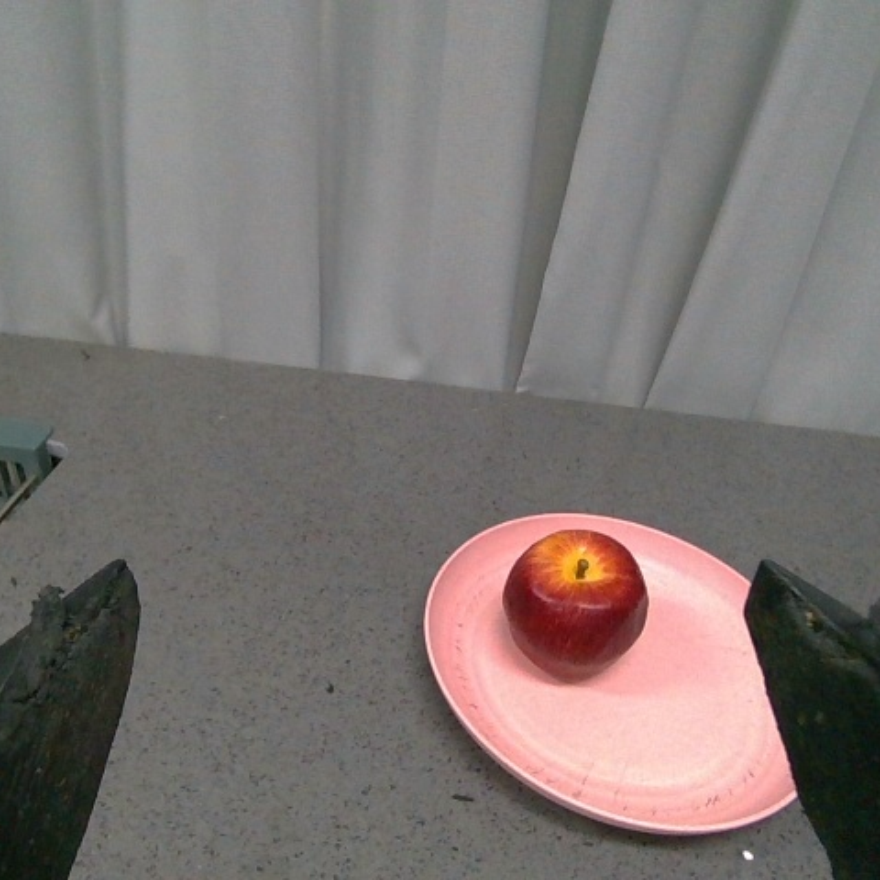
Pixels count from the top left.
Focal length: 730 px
If a curtain were drawn across the photo starting from the right edge, would the apple be hidden before the centre is?
Yes
From the point of view of a person staring straight into this camera, is the plate at column 664, row 743 toward their right or left?
Left
If a marble started at the apple and rolled straight toward the right edge of the photo, would it cross the photo's centre line?
No
